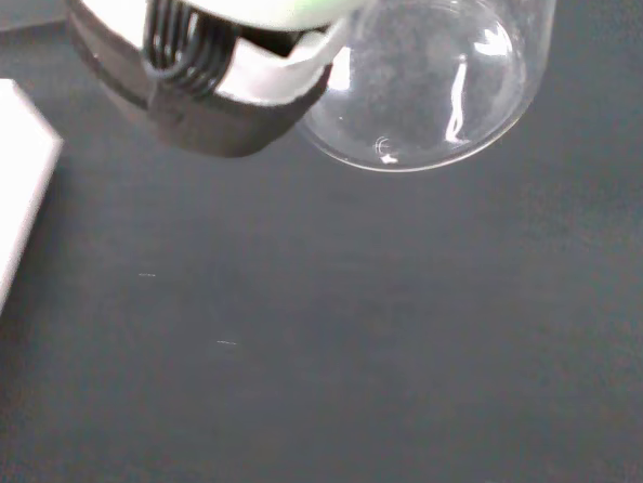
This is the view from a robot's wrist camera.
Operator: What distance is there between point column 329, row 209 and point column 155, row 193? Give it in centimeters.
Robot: about 9.5 cm
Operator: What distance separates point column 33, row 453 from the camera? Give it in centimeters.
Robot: about 27.3 cm
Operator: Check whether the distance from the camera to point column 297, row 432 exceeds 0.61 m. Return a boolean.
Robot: false
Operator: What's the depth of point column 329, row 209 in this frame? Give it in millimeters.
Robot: about 320 mm
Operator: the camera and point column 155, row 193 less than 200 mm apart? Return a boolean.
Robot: false
